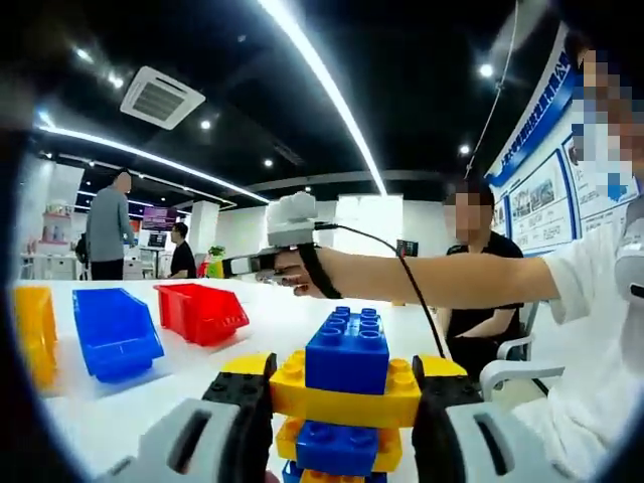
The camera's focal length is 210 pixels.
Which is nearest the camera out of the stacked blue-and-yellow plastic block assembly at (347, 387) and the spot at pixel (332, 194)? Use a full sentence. Of the stacked blue-and-yellow plastic block assembly at (347, 387) and the spot at pixel (332, 194), the camera is closer to the stacked blue-and-yellow plastic block assembly at (347, 387).
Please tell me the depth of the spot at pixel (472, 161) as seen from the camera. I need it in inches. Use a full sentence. The distance from the camera to the spot at pixel (472, 161) is 108.7 inches.
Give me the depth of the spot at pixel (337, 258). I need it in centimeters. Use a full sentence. The spot at pixel (337, 258) appears at a camera distance of 28.5 centimeters.
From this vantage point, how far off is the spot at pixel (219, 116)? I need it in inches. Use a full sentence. Measured from the camera, the spot at pixel (219, 116) is 81.2 inches away.
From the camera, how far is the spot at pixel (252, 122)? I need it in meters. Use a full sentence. From the viewpoint of this photo, the spot at pixel (252, 122) is 2.331 meters away.
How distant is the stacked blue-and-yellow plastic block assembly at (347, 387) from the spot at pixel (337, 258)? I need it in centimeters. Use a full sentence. The vector from the spot at pixel (337, 258) to the stacked blue-and-yellow plastic block assembly at (347, 387) has a length of 22.0 centimeters.
